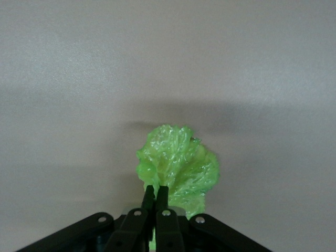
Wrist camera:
Between the surface at (14, 223) and the lettuce near (178, 168), the distance is 18.1 cm.
From where the picture was taken, the lettuce near (178, 168) is about 16.9 cm away.
The distance from the surface at (311, 36) to the surface at (152, 209) is 22.1 cm.
The estimated depth of the surface at (311, 36) from the camera is 20.2 cm.
